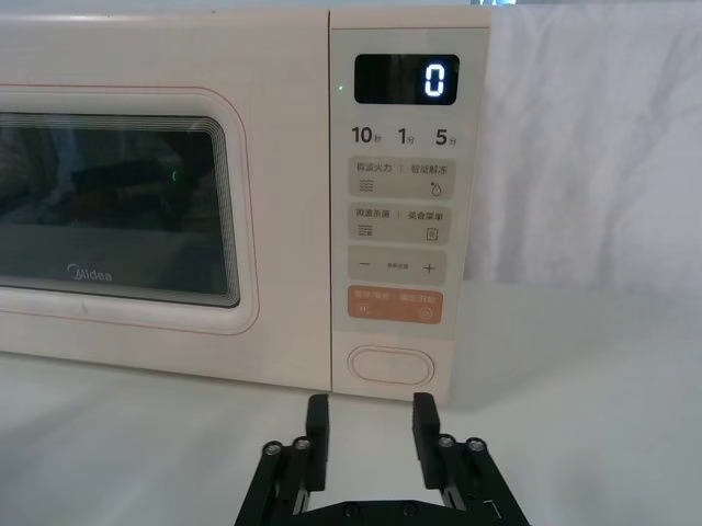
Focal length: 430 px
Prompt: How far does the spot at (148, 196) lie from the point of view of this shot? Use inches. Answer in JSON.
Response: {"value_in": 10.9}

Prompt: Can you see the button? Answer in JSON.
Response: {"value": true}

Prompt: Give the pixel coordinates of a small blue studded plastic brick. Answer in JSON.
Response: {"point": null}

